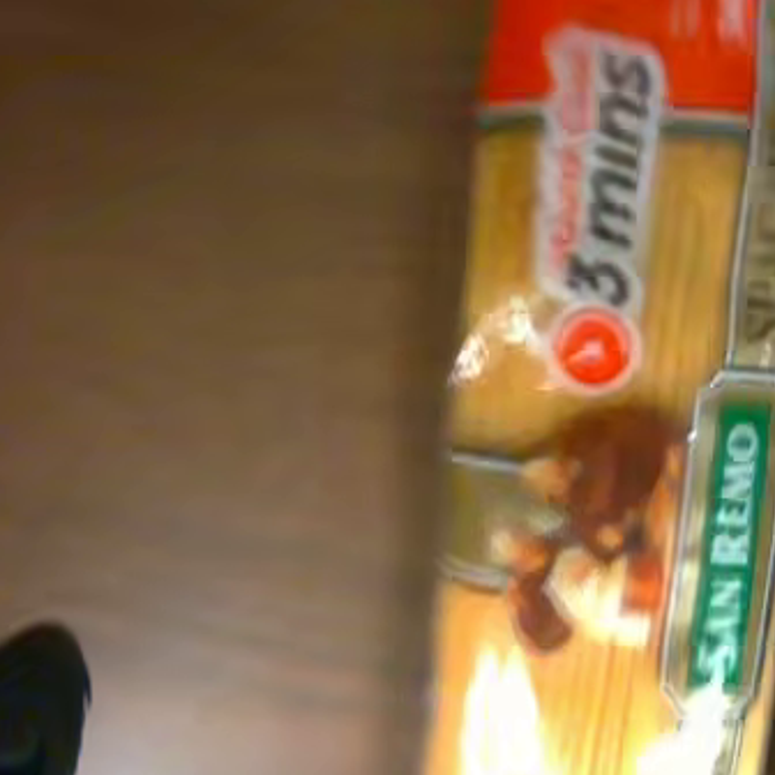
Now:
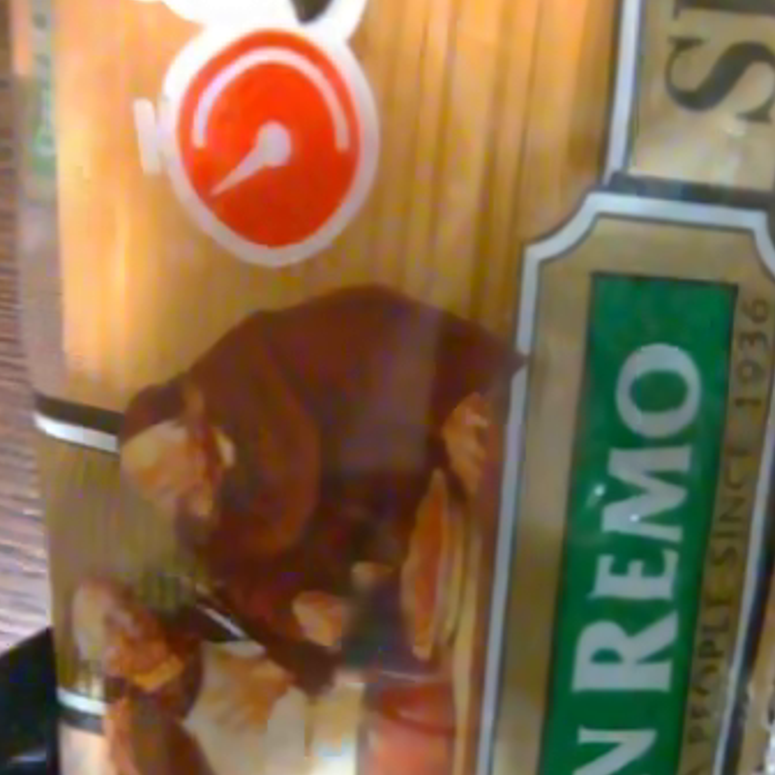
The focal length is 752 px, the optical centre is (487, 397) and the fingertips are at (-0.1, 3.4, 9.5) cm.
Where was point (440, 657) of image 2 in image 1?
[659, 550]
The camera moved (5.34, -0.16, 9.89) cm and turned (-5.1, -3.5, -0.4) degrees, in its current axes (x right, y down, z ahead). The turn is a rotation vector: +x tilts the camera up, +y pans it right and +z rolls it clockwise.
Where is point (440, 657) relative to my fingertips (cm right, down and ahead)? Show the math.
Same point in image 1: (659, 550)
Lens distortion: small
Without the rotation = (659, 550) rotated by (5.1, 3.5, 0.4) degrees = (704, 485)
Shift in x = 704 - 440 = 264 px
Pixels from centre = 704 - 487 = 217 px
Depth = (focal length * move right - pixels from centre * move ahead) / shift = (752 * 5.34 - 217 * 9.89) / 264 = (4015.68 - 2146.13) / 264 = 1869.55 / 264 = 7.1 cm
Right of the camera = (x - centre x) * depth / focal length = (440 - 487) * 7.1 / 752 = -0.4 cm
Down from the camera = (y - centre y) * depth / focal length = (657 - 397) * 7.1 / 752 = 2.5 cm
From the fingertips = (right, down, depth) - fingertips = (-0.4, 2.5, 7.1) - (-0.1, 3.4, 9.5) = (-0.3, -0.9, -2.4) cm
If I closed now, would that point be between the fingertips? no
